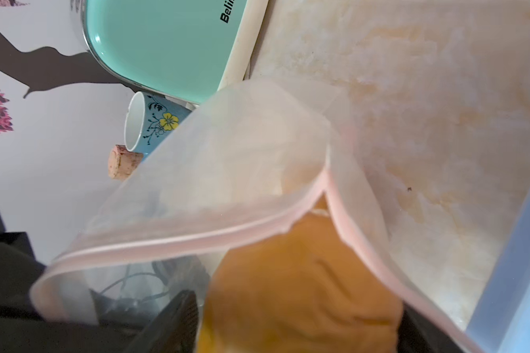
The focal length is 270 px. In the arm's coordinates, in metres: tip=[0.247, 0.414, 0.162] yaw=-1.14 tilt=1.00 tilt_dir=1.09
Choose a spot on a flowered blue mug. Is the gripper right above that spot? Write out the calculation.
Flowered blue mug: at (149, 125)
Spot straight below the gripper: (428, 267)
Gap right in the picture: about -0.303 m
Gap up in the picture: about 0.150 m
Picture right, in the arm's axes = (cos(yaw), sin(yaw)) = (cos(-1.14), sin(-1.14)) = (0.418, -0.909)
Picture up, in the arm's axes = (-sin(yaw), cos(yaw)) = (0.909, 0.418)
Move = gap right * picture right + gap up * picture up = -0.303 * (0.418, -0.909) + 0.150 * (0.909, 0.418) = (0.010, 0.338) m
Target = tip + move = (0.247, 0.414) + (0.010, 0.338) = (0.257, 0.752) m
Length of the move = sqrt(0.010^2 + 0.338^2) = 0.338 m
Lined up (within 0.02 m)? 0.338 >= 0.02, so no
